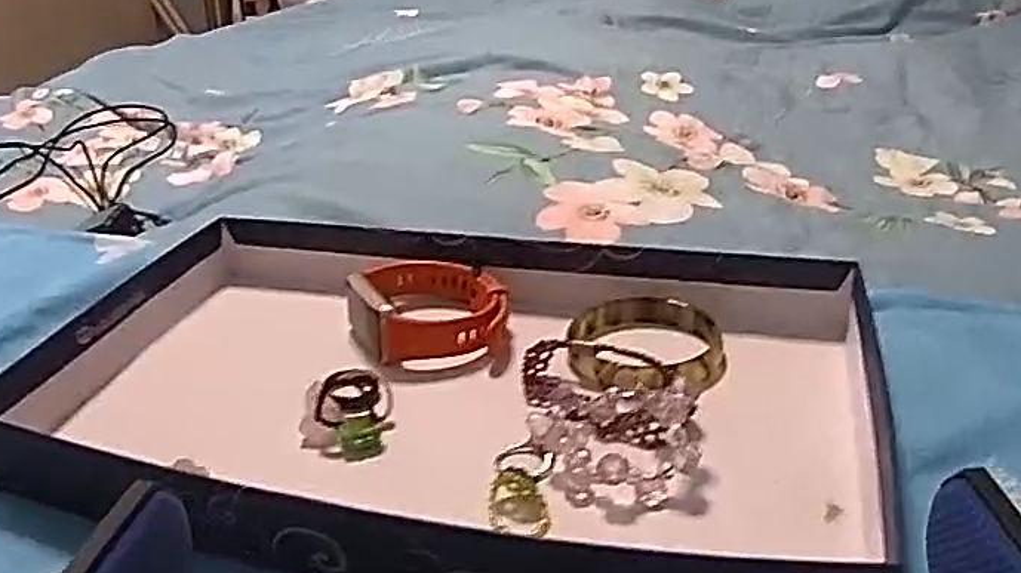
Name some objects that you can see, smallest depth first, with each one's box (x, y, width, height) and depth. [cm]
- gold bangle bracelet: [566, 296, 160, 98], 33.8 cm
- red watch: [347, 259, 163, 107], 35.4 cm

